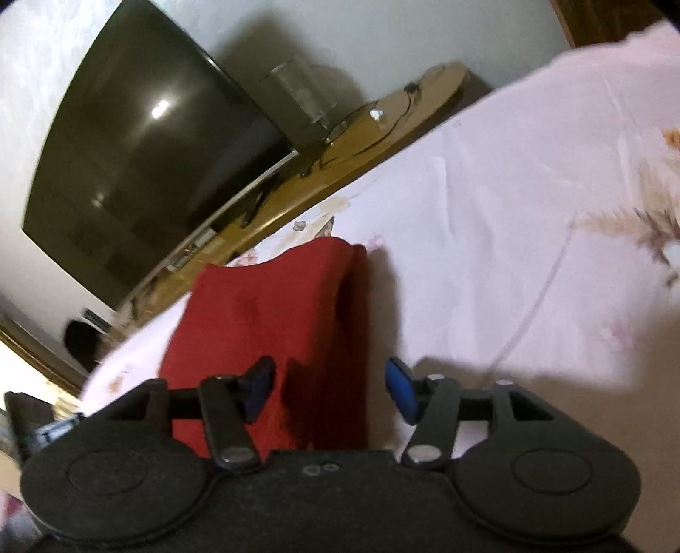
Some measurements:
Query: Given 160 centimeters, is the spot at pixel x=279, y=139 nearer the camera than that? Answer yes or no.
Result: Yes.
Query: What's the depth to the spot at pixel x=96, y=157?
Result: Approximately 73.0 centimeters.
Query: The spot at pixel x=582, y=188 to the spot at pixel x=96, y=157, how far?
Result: Approximately 114.9 centimeters.
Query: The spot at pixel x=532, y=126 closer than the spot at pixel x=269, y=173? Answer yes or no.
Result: Yes.
